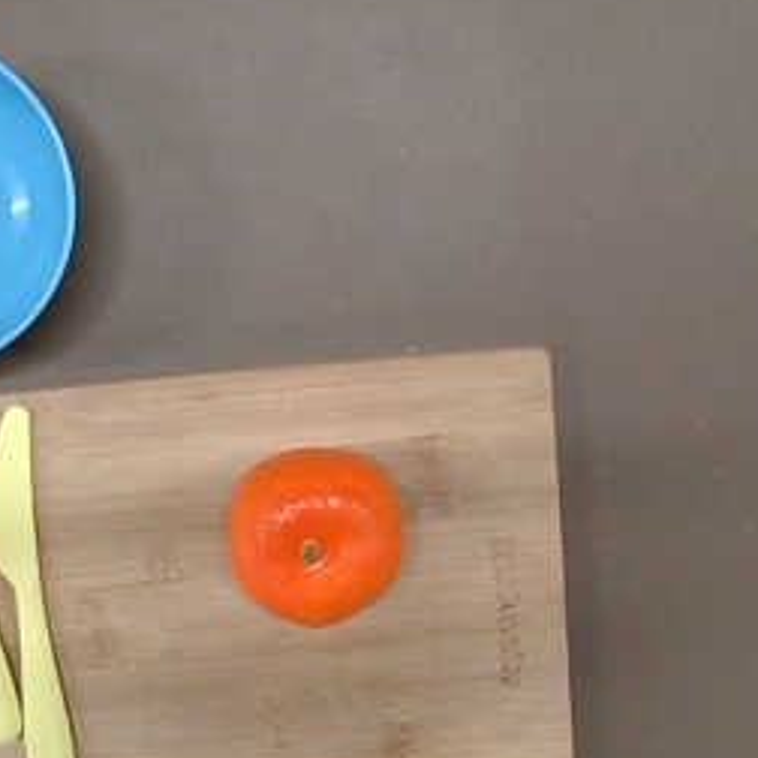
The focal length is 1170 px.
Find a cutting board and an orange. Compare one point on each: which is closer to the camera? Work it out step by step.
Cutting board: pixel (254, 744), depth ≈ 53.7 cm
Orange: pixel (314, 512), depth ≈ 46.4 cm
Comparison: 46.4 < 53.7
Answer: orange
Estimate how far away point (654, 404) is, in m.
0.526
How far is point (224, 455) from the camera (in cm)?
51.7
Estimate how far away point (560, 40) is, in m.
0.502
